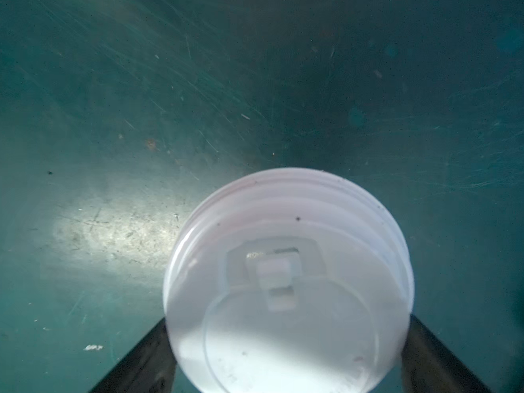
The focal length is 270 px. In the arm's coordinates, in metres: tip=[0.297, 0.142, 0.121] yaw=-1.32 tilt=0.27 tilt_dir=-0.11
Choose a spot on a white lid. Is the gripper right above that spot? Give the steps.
White lid: pixel (258, 355)
Going straight down, the gripper lands at: (281, 341)
Offset right in the picture ≈ -0.008 m
Offset up in the picture ≈ 0.001 m
Picture right, in the arm's axes = (cos(yaw), sin(yaw)) = (cos(-1.32), sin(-1.32)) = (0.248, -0.969)
Picture up, in the arm's axes = (-sin(yaw), cos(yaw)) = (0.969, 0.248)
Move = offset right × picture right + offset up × picture up = -0.008 × (0.248, -0.969) + 0.001 × (0.969, 0.248) = (-0.001, 0.008) m
New position = tip + move = (0.297, 0.142) + (-0.001, 0.008) = (0.296, 0.150) m
Distance to move = √((-0.001)² + 0.008²) = 0.008 m
Lined up (within 0.02 m)? 0.008 < 0.02, so yes
